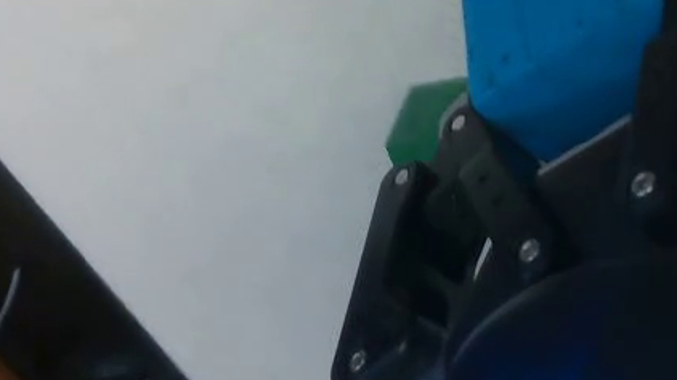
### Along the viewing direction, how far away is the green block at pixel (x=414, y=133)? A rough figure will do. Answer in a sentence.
It's 430 millimetres away.

